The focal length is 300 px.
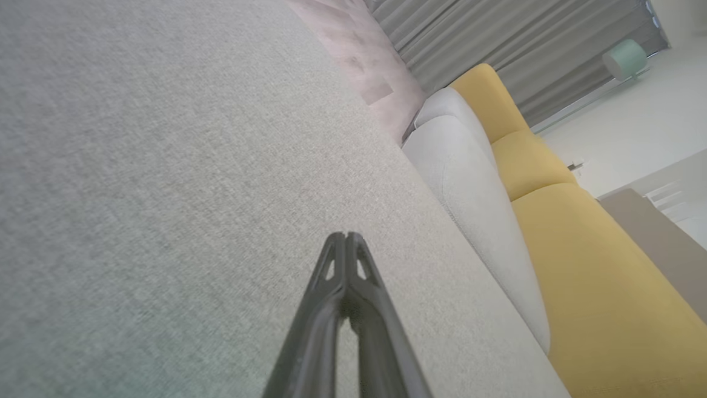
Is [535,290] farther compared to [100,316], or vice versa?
[535,290]

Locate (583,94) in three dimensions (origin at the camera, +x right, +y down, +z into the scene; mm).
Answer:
(2361, -1076, 3102)

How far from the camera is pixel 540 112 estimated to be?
3.282 m

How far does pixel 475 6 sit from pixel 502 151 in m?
1.724

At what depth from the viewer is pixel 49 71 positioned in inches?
4.85

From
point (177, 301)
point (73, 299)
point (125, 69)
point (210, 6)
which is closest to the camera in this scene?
point (73, 299)

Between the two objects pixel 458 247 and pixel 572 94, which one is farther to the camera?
pixel 572 94

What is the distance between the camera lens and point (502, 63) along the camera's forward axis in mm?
3199

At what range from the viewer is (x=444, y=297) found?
11.05 inches

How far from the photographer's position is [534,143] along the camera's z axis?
213.3cm

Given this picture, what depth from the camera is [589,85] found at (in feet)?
10.019

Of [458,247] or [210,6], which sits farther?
[458,247]

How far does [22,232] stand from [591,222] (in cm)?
148.0

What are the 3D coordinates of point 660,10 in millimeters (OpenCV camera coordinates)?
(2755, -1702, 2643)

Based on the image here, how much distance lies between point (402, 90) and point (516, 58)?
1.483 metres

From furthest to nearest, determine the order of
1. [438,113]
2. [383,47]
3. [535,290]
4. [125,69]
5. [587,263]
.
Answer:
[383,47] > [438,113] > [587,263] > [535,290] > [125,69]

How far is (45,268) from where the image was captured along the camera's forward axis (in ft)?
0.314

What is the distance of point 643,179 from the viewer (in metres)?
1.597

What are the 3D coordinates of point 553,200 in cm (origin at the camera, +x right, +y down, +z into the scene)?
(95.5, 0.7, 142.9)

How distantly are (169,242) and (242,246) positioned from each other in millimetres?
34

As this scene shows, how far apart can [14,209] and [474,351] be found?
323 mm

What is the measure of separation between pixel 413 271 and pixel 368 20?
323.7cm

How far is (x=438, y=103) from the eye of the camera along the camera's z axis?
2.022m
